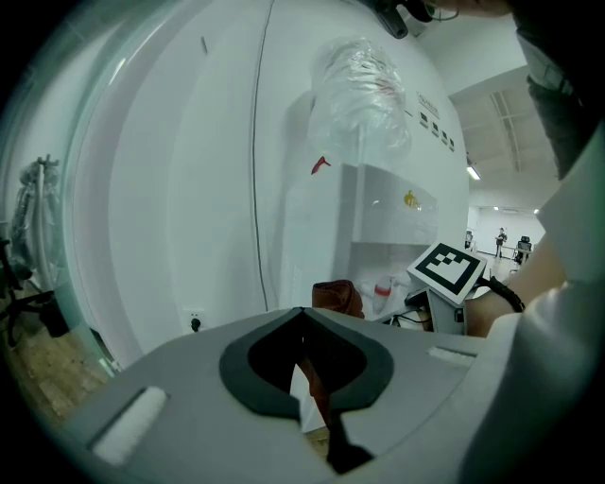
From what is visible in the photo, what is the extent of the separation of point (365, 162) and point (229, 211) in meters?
0.38

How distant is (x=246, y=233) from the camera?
42.6 centimetres

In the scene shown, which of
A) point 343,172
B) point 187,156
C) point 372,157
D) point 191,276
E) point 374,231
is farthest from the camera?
point 191,276

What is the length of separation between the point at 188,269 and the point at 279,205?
36.9 cm

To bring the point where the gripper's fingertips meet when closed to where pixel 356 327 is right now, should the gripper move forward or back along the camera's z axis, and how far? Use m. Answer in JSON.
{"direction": "back", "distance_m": 0.036}

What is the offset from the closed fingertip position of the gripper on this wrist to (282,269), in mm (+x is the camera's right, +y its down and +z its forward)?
(-69, 38, 324)

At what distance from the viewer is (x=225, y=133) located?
1.155ft

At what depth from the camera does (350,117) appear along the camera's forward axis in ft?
0.71

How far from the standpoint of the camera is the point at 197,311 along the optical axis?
422 millimetres

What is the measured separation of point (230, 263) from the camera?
428mm

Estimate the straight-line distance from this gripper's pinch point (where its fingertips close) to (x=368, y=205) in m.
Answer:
0.14

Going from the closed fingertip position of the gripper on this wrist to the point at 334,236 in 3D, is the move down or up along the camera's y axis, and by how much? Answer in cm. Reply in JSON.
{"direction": "up", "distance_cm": 5.8}

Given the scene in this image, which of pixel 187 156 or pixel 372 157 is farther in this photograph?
pixel 187 156

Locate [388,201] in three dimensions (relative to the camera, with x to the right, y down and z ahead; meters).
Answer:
(0.122, -0.054, 0.180)

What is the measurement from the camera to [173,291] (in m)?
0.39

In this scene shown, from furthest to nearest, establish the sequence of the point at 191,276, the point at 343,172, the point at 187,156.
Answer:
the point at 191,276
the point at 187,156
the point at 343,172

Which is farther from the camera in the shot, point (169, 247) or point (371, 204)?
point (169, 247)

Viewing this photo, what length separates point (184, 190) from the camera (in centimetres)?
35.4

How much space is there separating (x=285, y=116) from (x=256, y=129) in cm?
10.7

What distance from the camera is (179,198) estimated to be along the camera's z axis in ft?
1.16

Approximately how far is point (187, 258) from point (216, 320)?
0.25 m

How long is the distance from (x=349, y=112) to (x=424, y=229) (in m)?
0.27

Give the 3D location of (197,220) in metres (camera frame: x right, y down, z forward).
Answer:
(-0.322, -0.060, 0.380)

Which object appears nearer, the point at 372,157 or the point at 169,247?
the point at 372,157

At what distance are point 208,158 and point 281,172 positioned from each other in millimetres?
233

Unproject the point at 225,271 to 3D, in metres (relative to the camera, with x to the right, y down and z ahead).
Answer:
(-0.249, 0.103, 0.428)

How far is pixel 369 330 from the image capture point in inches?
2.73
